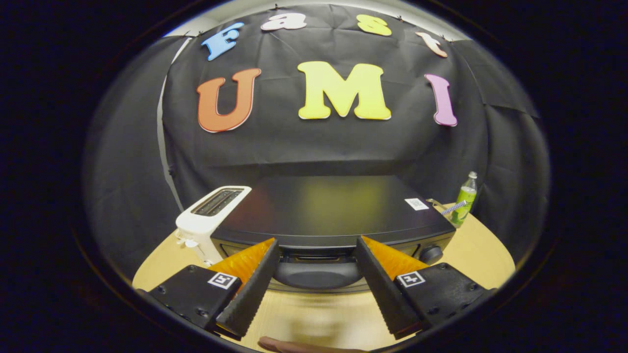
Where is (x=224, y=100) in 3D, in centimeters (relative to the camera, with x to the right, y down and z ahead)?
(-38.3, -38.7, 49.3)

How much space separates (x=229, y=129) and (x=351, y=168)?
495 millimetres

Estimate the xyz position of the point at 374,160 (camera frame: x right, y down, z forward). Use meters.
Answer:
(0.207, -0.096, 0.557)

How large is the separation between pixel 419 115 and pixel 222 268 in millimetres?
748

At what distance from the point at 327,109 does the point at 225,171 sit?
480 millimetres

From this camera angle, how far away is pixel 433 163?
1.866 ft

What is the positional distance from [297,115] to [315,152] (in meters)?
0.17

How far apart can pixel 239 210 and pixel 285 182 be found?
0.431ft

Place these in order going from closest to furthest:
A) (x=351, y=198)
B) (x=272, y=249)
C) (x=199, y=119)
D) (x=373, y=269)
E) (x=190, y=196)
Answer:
(x=373, y=269) → (x=272, y=249) → (x=351, y=198) → (x=199, y=119) → (x=190, y=196)

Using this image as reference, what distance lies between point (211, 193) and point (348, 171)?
1.470ft

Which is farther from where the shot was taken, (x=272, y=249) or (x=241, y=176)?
(x=241, y=176)

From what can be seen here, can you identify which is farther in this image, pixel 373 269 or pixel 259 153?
pixel 259 153

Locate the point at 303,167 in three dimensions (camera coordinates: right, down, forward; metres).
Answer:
(-0.051, -0.061, 0.566)

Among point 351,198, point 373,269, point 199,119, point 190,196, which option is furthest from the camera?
point 190,196

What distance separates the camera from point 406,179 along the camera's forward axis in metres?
0.59

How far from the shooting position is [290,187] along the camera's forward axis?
30.6 cm

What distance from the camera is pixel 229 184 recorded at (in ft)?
1.93

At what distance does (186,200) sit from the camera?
0.62 meters

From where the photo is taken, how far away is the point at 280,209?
0.23 metres

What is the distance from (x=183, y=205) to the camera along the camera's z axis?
630mm

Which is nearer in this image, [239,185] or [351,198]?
[351,198]

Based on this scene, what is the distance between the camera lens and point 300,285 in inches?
4.88

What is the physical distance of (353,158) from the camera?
556mm
